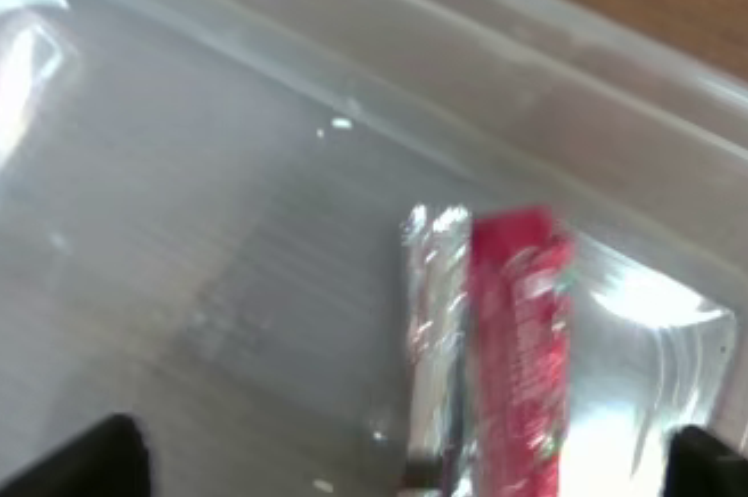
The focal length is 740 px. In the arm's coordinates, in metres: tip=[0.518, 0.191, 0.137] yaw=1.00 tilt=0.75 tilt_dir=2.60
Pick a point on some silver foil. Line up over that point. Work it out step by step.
Silver foil: pixel (438, 226)
Spot straight below the gripper: (414, 435)
Gap right in the picture ≈ 0.007 m
Gap up in the picture ≈ 0.056 m
Picture right, in the arm's axes = (cos(yaw), sin(yaw)) = (cos(1.00), sin(1.00)) = (0.540, 0.841)
Picture up, in the arm's axes = (-sin(yaw), cos(yaw)) = (-0.841, 0.540)
Move = gap right * picture right + gap up * picture up = 0.007 * (0.540, 0.841) + 0.056 * (-0.841, 0.540) = (-0.043, 0.036) m
New position = tip + move = (0.518, 0.191) + (-0.043, 0.036) = (0.475, 0.227) m
Length of the move = sqrt((-0.043)^2 + 0.036^2) = 0.056 m
Already lined up (within 0.02 m)? 0.056 >= 0.02, so no
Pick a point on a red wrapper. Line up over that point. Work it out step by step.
Red wrapper: pixel (521, 240)
Spot straight below the gripper: (414, 435)
Gap right in the picture ≈ 0.028 m
Gap up in the picture ≈ 0.050 m
Picture right, in the arm's axes = (cos(yaw), sin(yaw)) = (cos(1.00), sin(1.00)) = (0.540, 0.841)
Picture up, in the arm's axes = (-sin(yaw), cos(yaw)) = (-0.841, 0.540)
Move = gap right * picture right + gap up * picture up = 0.028 * (0.540, 0.841) + 0.050 * (-0.841, 0.540) = (-0.027, 0.051) m
New position = tip + move = (0.518, 0.191) + (-0.027, 0.051) = (0.491, 0.242) m
Length of the move = sqrt((-0.027)^2 + 0.051^2) = 0.058 m
Already lined up (within 0.02 m)? 0.058 >= 0.02, so no
